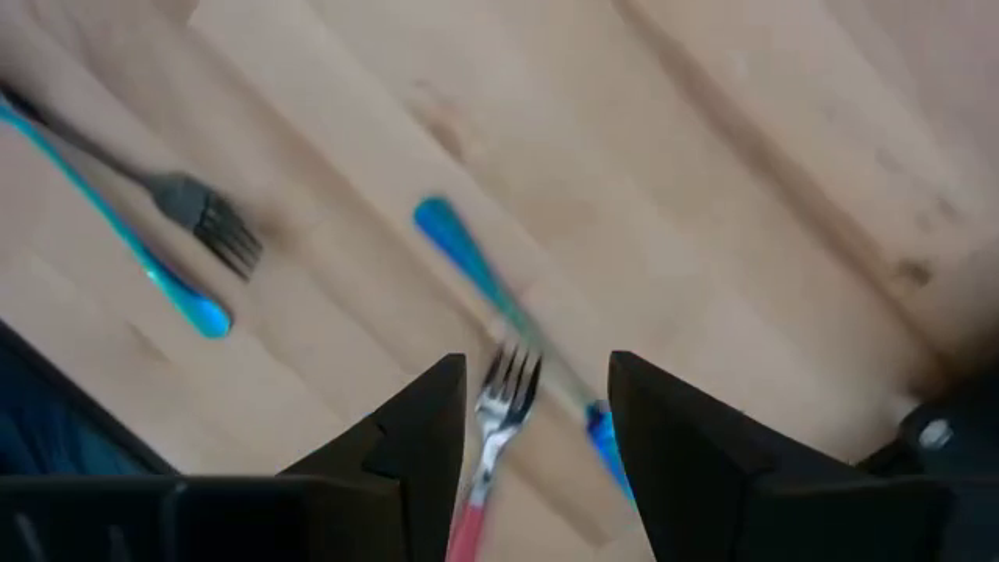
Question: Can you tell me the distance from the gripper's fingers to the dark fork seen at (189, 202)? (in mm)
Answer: Around 210 mm to the dark fork seen at (189, 202).

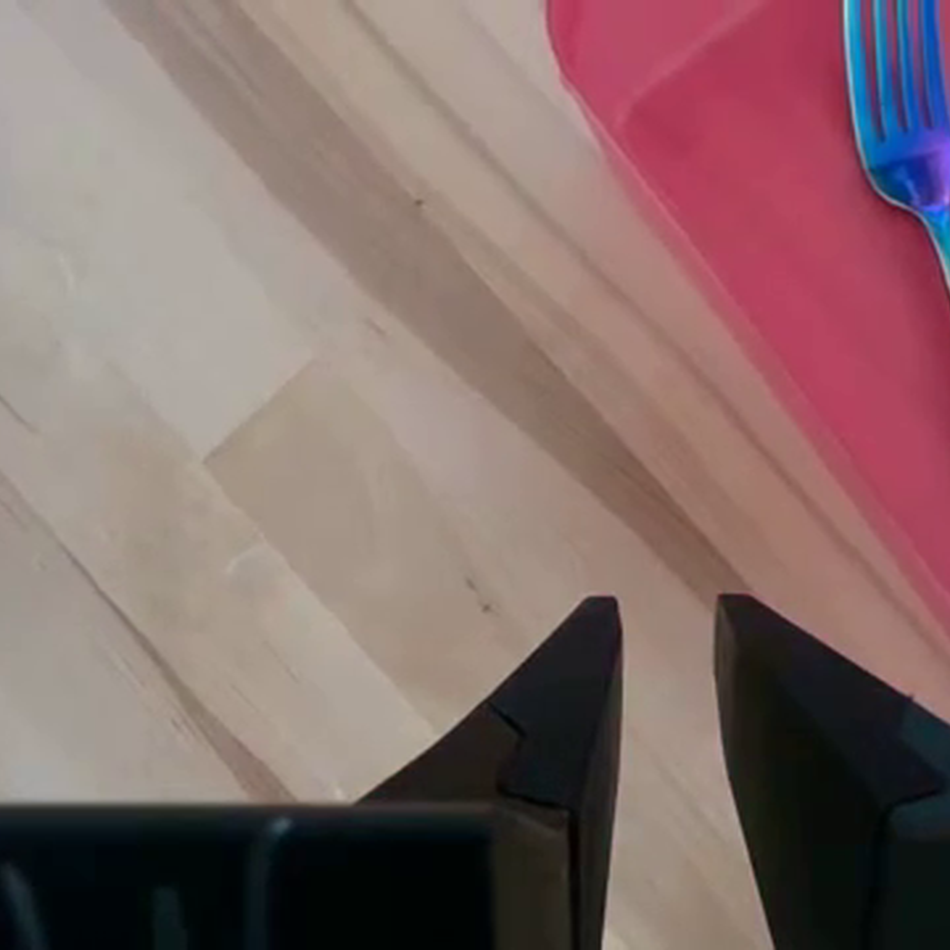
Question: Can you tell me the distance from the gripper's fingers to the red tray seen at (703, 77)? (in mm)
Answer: Around 172 mm to the red tray seen at (703, 77).

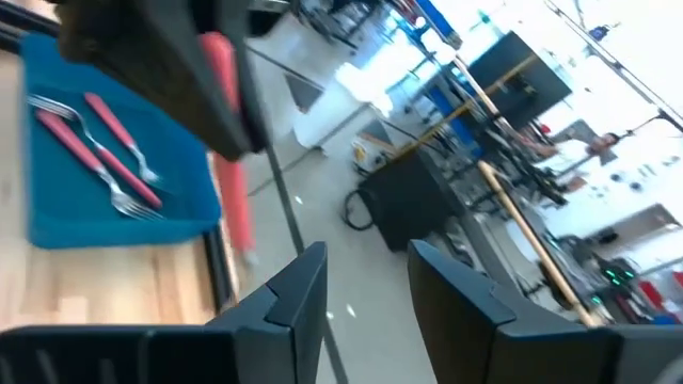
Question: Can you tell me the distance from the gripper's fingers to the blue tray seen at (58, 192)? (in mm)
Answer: Around 419 mm to the blue tray seen at (58, 192).

